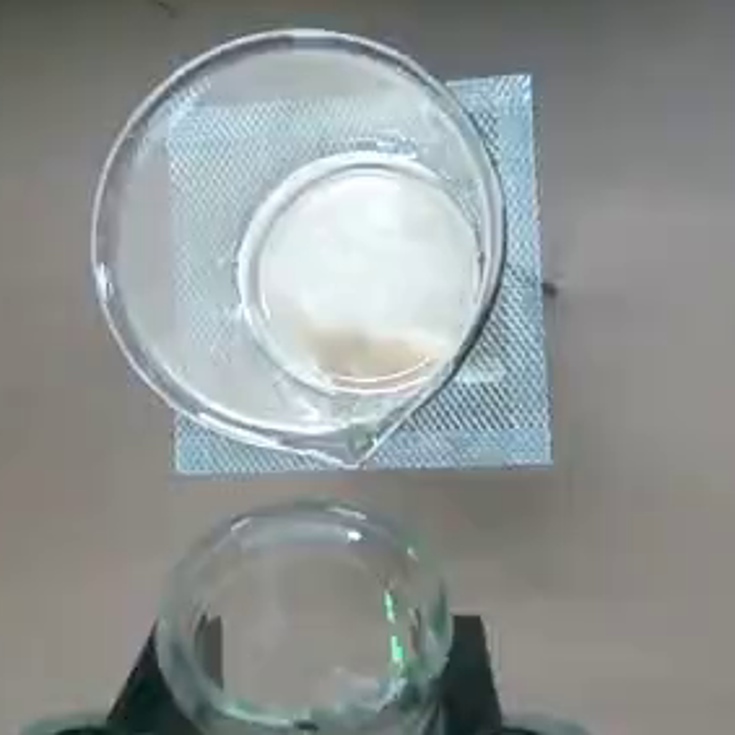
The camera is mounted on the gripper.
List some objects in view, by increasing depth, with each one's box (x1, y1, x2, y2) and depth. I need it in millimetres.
blue mesh square pad: [169, 75, 553, 475], 327 mm
small clear glass object: [91, 29, 504, 467], 334 mm

